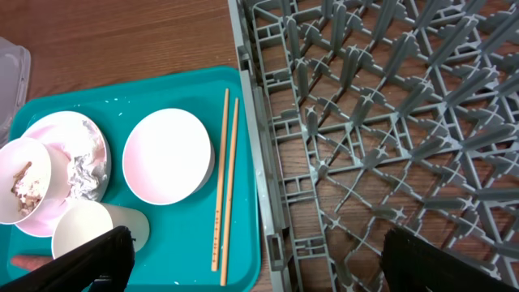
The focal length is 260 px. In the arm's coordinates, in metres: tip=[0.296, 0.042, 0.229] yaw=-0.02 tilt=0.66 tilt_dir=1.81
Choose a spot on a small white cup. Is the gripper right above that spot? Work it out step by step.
Small white cup: pixel (92, 217)
Where the gripper would land: (295, 213)
Error right in the image ≈ -0.217 m
Error up in the image ≈ -0.006 m
Image right, in the arm's axes = (cos(yaw), sin(yaw)) = (cos(-0.02), sin(-0.02)) = (1.000, -0.020)
Image up, in the arm's axes = (-sin(yaw), cos(yaw)) = (0.020, 1.000)
Move = error right × image right + error up × image up = -0.217 × (1.000, -0.020) + (-0.006) × (0.020, 1.000) = (-0.217, -0.002) m
Goal = tip + move = (0.296, 0.042) + (-0.217, -0.002) = (0.079, 0.040) m
Distance to move = √((-0.217)² + (-0.002)²) = 0.217 m
Lined up (within 0.02 m)? 0.217 ≥ 0.02, so no
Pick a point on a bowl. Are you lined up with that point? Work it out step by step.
Bowl: pixel (168, 153)
Where the gripper would land: (295, 213)
Error right in the image ≈ -0.173 m
Error up in the image ≈ 0.077 m
Image right, in the arm's axes = (cos(yaw), sin(yaw)) = (cos(-0.02), sin(-0.02)) = (1.000, -0.020)
Image up, in the arm's axes = (-sin(yaw), cos(yaw)) = (0.020, 1.000)
Move = error right × image right + error up × image up = -0.173 × (1.000, -0.020) + 0.077 × (0.020, 1.000) = (-0.171, 0.080) m
Goal = tip + move = (0.296, 0.042) + (-0.171, 0.080) = (0.125, 0.122) m
Distance to move = √((-0.171)² + 0.080²) = 0.189 m
Lined up (within 0.02 m)? 0.189 ≥ 0.02, so no
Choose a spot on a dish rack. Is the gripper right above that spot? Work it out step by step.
Dish rack: pixel (381, 78)
Where the gripper would land: (295, 213)
Error right in the image ≈ 0.112 m
Error up in the image ≈ 0.166 m
Image right, in the arm's axes = (cos(yaw), sin(yaw)) = (cos(-0.02), sin(-0.02)) = (1.000, -0.020)
Image up, in the arm's axes = (-sin(yaw), cos(yaw)) = (0.020, 1.000)
Move = error right × image right + error up × image up = 0.112 × (1.000, -0.020) + 0.166 × (0.020, 1.000) = (0.115, 0.164) m
Goal = tip + move = (0.296, 0.042) + (0.115, 0.164) = (0.411, 0.206) m
Distance to move = √(0.115² + 0.164²) = 0.200 m
Lined up (within 0.02 m)? 0.200 ≥ 0.02, so no
